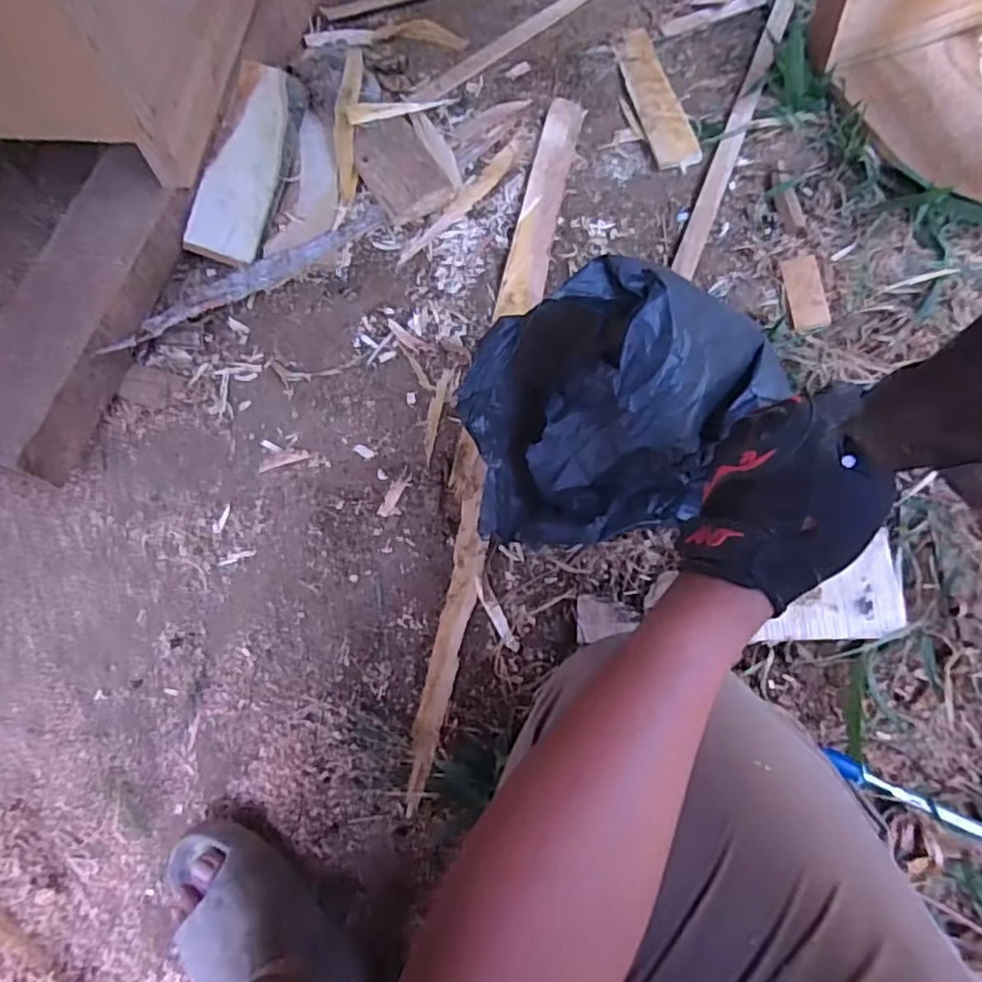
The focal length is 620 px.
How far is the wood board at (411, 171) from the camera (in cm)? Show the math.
Opposite edges: (366, 125), (428, 215)
Actual size: about 13.7 cm
Size in the image = sqrt((428 - 366)^2 + (215 - 125)^2) = 109 px
Distance = focal length * actual size / size in the image = 620 * 13.7 / 109 = 77.9 cm
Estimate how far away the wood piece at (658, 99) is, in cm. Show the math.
Opposite edges: (625, 31), (683, 169)
Actual size: about 20.0 cm
Size in the image = sqrt((683 - 625)^2 + (169 - 31)^2) = 150 px
Distance = focal length * actual size / size in the image = 620 * 20.0 / 150 = 82.7 cm
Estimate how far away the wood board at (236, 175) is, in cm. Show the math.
Opposite edges: (274, 67), (215, 260)
Actual size: about 25.3 cm
Size in the image = sqrt((274 - 215)^2 + (260 - 67)^2) = 202 px
Distance = focal length * actual size / size in the image = 620 * 25.3 / 202 = 77.7 cm
